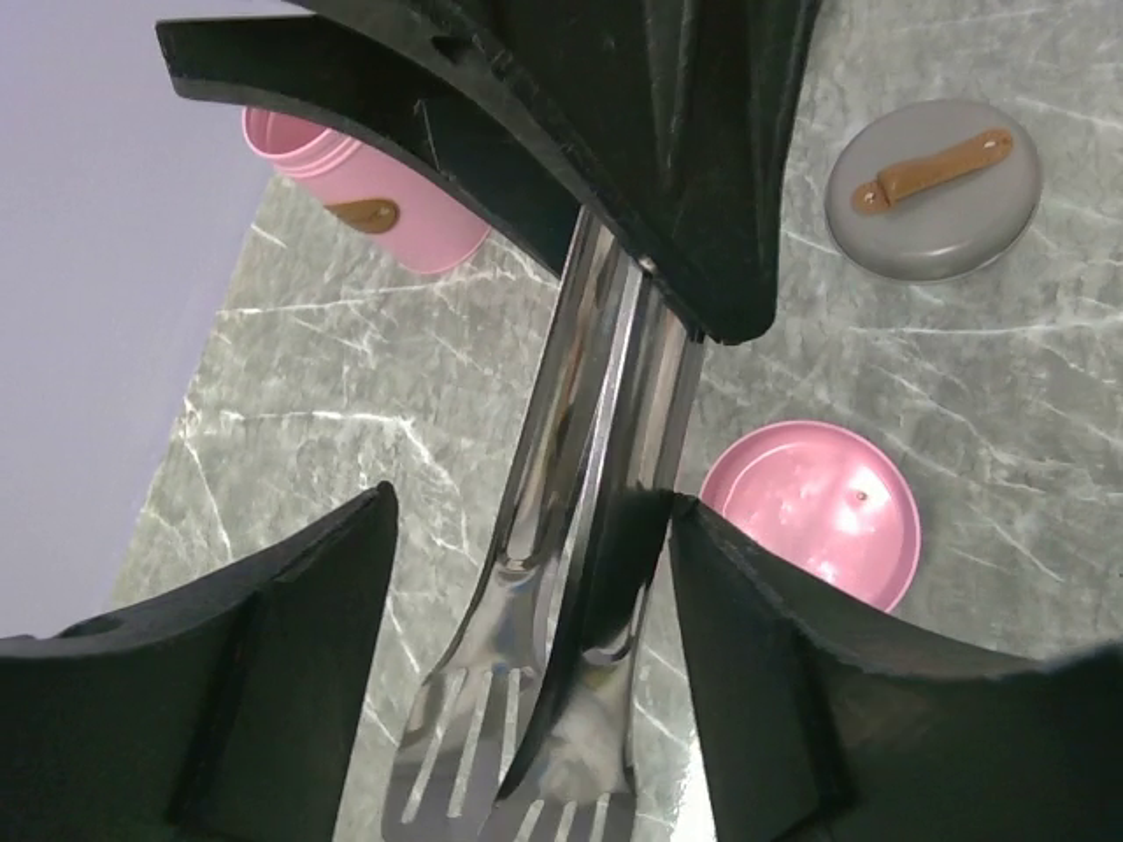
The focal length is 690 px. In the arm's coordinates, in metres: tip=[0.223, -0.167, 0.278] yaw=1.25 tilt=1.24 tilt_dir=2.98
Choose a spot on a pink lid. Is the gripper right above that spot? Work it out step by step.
Pink lid: at (804, 486)
Where the gripper would land: (757, 600)
Error right in the picture ~ 0.032 m
Error up in the picture ~ 0.058 m
Picture right, in the arm's axes = (cos(yaw), sin(yaw)) = (cos(1.25), sin(1.25)) = (0.315, 0.949)
Picture up, in the arm's axes = (-sin(yaw), cos(yaw)) = (-0.949, 0.315)
Move = error right * picture right + error up * picture up = 0.032 * (0.315, 0.949) + 0.058 * (-0.949, 0.315) = (-0.045, 0.049) m
Target = tip + move = (0.223, -0.167) + (-0.045, 0.049) = (0.178, -0.118) m
Distance to move = sqrt((-0.045)**2 + 0.049**2) = 0.067 m
Lined up (within 0.02 m)? 0.067 >= 0.02, so no
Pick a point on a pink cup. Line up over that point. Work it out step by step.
Pink cup: at (372, 192)
Where the gripper would land: (757, 600)
Error right in the picture ~ -0.204 m
Error up in the picture ~ 0.256 m
Picture right, in the arm's axes = (cos(yaw), sin(yaw)) = (cos(1.25), sin(1.25)) = (0.315, 0.949)
Picture up, in the arm's axes = (-sin(yaw), cos(yaw)) = (-0.949, 0.315)
Move = error right * picture right + error up * picture up = -0.204 * (0.315, 0.949) + 0.256 * (-0.949, 0.315) = (-0.307, -0.113) m
Target = tip + move = (0.223, -0.167) + (-0.307, -0.113) = (-0.084, -0.280) m
Distance to move = sqrt((-0.307)**2 + (-0.113)**2) = 0.327 m
Lined up already (within 0.02 m)? 0.327 >= 0.02, so no
